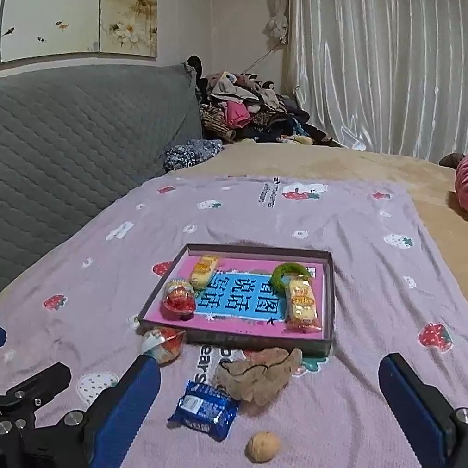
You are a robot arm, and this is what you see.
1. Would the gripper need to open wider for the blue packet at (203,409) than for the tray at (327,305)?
no
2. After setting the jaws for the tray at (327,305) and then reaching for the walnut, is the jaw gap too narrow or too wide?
too wide
